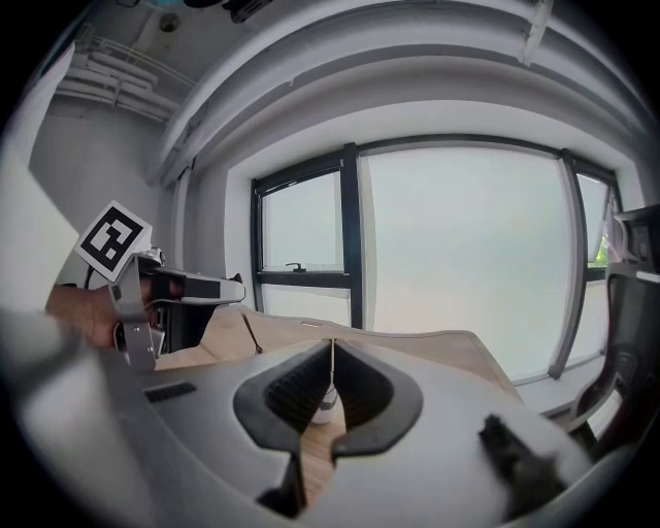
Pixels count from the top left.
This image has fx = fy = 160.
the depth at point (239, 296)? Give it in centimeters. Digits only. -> 17.4
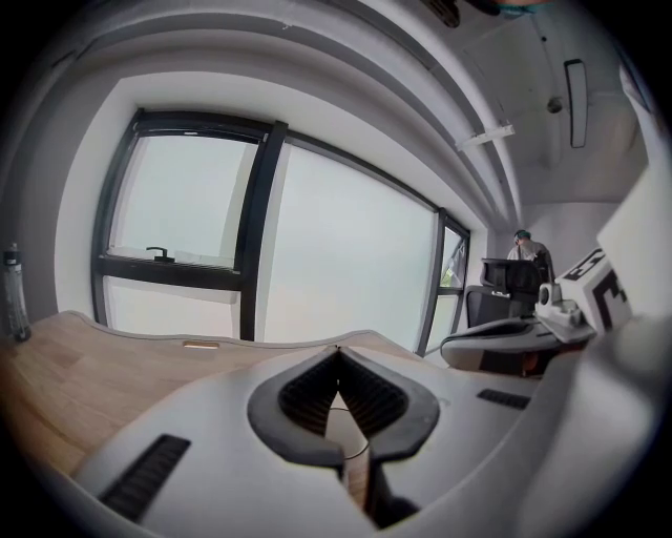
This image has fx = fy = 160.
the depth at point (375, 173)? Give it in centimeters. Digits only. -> 107.3
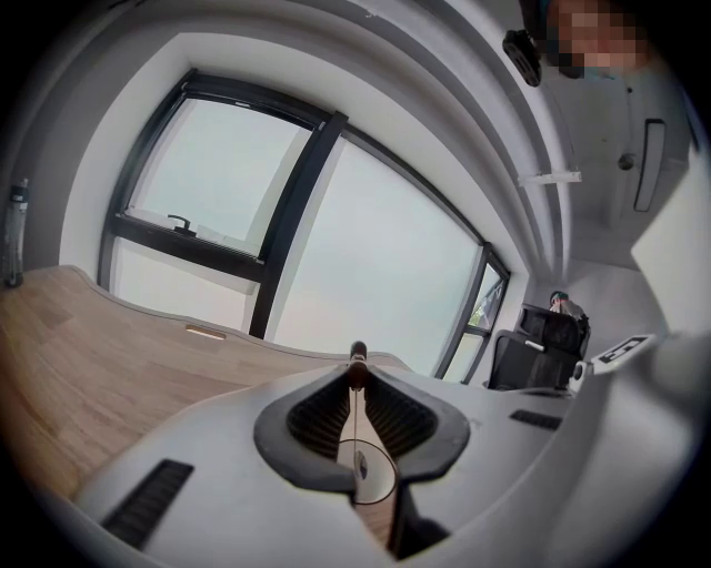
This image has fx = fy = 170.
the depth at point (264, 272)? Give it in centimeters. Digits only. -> 67.3
